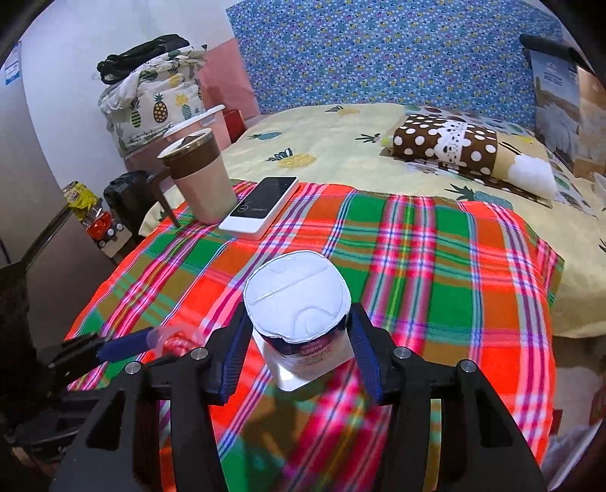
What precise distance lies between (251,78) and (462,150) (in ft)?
4.12

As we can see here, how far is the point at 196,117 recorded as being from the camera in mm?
846

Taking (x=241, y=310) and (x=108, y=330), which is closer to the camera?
(x=241, y=310)

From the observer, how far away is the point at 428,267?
200mm

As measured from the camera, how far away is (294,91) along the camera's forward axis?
3.593 feet

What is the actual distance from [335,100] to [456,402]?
4.408 ft

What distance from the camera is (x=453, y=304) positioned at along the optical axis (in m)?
0.17

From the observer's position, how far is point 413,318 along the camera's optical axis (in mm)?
175

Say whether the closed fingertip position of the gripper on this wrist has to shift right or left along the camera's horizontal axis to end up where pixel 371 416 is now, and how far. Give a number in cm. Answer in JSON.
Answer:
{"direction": "right", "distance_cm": 5.2}

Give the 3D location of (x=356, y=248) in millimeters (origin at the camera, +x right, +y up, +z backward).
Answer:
(64, 5, -243)

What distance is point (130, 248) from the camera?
3.011 feet

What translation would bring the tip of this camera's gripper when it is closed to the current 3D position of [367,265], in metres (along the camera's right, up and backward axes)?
(0.070, 0.024, -0.096)

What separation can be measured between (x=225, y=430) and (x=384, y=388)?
0.15 m

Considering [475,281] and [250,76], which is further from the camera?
[250,76]

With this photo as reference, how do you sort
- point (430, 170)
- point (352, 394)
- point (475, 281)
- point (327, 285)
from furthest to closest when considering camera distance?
point (430, 170)
point (475, 281)
point (352, 394)
point (327, 285)

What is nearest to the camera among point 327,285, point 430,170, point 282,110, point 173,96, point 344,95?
point 327,285

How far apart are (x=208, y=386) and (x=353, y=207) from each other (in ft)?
0.85

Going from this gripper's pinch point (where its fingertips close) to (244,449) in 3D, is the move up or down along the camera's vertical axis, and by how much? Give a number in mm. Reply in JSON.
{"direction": "down", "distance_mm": 113}

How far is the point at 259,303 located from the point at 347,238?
0.17 metres

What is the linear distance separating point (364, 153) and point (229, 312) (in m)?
0.59

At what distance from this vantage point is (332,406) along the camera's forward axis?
0.470 feet

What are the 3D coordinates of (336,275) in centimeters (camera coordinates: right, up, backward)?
(1.9, -1.1, -10.9)

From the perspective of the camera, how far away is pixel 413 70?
0.76m

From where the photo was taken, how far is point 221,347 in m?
0.08

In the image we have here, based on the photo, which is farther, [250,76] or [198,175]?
[250,76]

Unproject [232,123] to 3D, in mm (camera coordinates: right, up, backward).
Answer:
(-358, 721, -1132)

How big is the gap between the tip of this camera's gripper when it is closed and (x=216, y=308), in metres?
0.13
